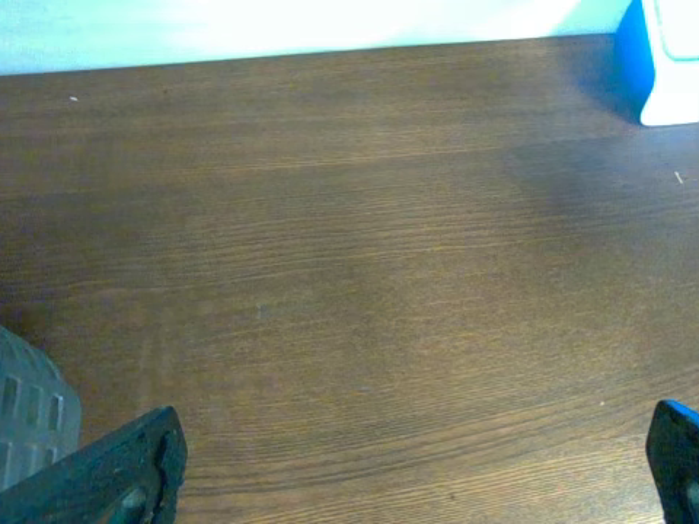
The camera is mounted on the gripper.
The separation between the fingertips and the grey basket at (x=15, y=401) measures 279 mm.
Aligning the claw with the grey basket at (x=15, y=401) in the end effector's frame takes 223 mm left and 110 mm down.
